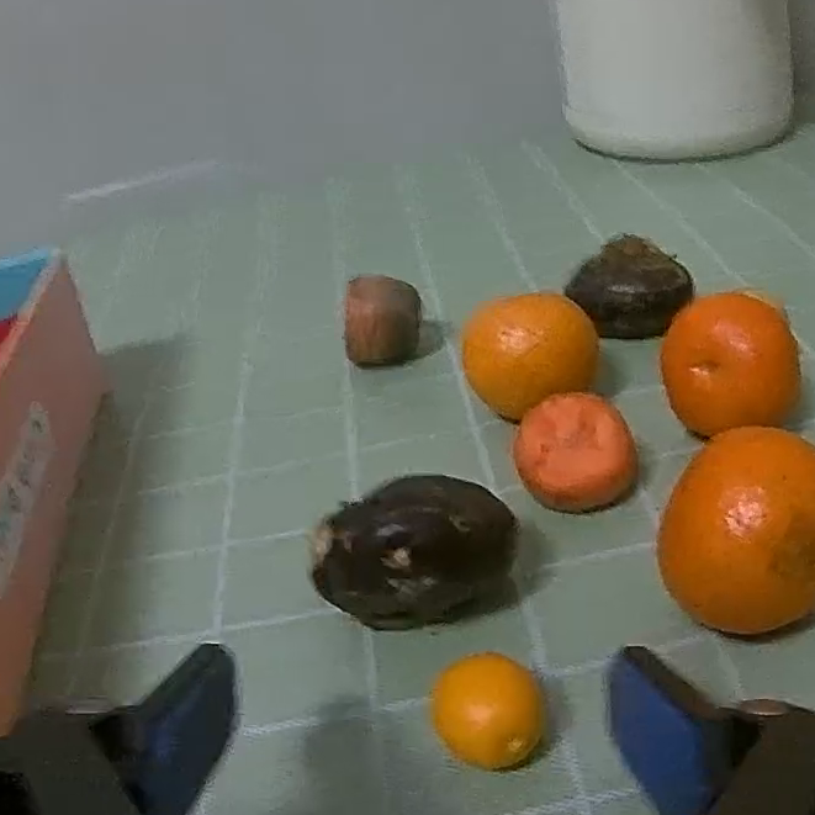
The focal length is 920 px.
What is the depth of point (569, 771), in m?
0.18
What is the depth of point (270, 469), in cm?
29.0
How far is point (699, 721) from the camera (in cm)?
10.1
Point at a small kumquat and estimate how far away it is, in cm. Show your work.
Pixel: (488, 710)
Opposite edges: (429, 711), (550, 711)
Size in the image = 550 - 429 = 121 px
Real size ≈ 2.4 cm
Depth = focal length * real size / size in the image = 920 * 2.4 / 121 = 18.2 cm
